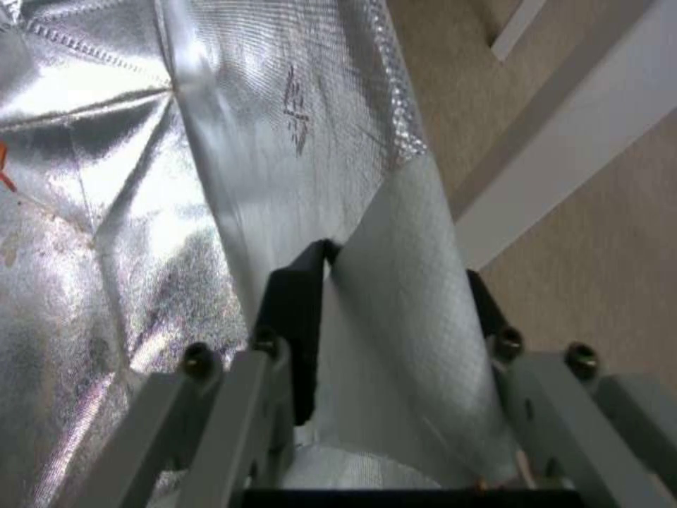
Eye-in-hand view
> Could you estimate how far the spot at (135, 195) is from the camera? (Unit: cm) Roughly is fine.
I'd estimate 30 centimetres.
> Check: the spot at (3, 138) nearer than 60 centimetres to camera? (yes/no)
Yes
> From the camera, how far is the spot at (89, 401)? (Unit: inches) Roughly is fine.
About 9 inches.
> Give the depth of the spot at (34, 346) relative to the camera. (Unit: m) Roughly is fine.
Its depth is about 0.23 metres.
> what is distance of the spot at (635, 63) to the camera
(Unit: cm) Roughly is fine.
It's 14 centimetres away.
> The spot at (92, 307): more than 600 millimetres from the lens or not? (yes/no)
No
